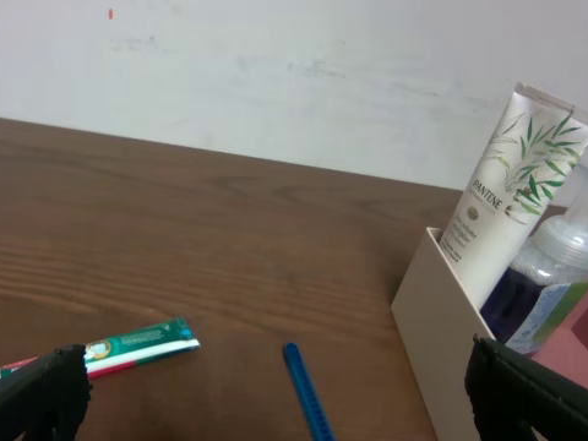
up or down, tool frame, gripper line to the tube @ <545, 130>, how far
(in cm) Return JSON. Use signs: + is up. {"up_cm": 1.8}
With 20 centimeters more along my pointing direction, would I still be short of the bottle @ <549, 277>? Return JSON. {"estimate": false}
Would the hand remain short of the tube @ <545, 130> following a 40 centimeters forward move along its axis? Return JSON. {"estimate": false}
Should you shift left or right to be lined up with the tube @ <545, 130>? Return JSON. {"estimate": "right"}
